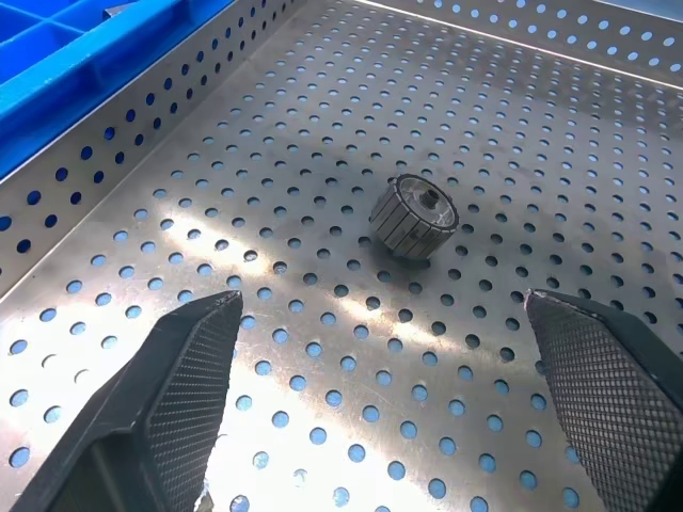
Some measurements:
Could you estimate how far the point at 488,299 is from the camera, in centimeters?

21.2

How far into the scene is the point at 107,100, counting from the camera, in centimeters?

20.0

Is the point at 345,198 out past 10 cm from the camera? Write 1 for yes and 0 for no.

1

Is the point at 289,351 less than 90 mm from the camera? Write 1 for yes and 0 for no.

0

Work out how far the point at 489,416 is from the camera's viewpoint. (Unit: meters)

0.177

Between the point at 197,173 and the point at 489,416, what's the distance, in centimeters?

19.4

